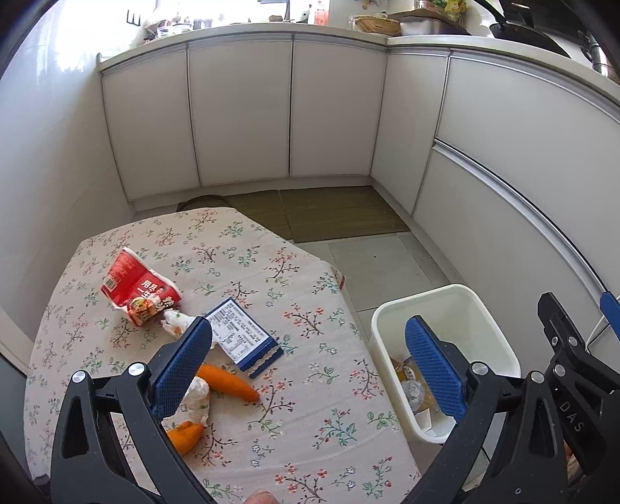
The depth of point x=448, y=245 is 67.3 centimetres.
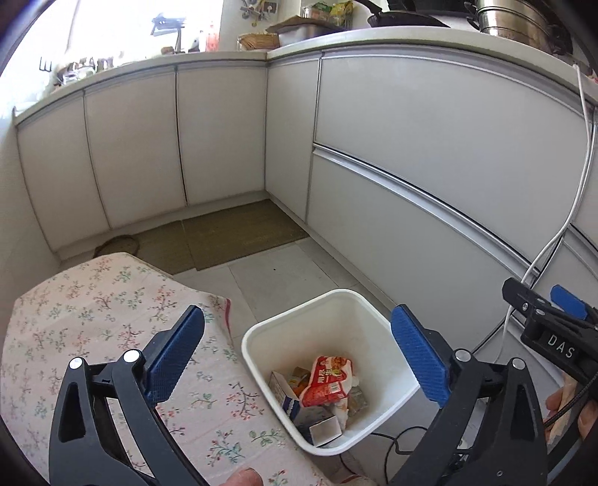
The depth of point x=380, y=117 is 46.6 centimetres.
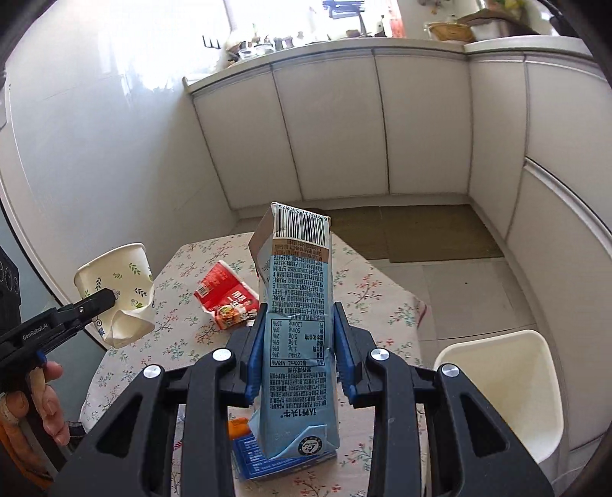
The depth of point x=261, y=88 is 78.1 centimetres.
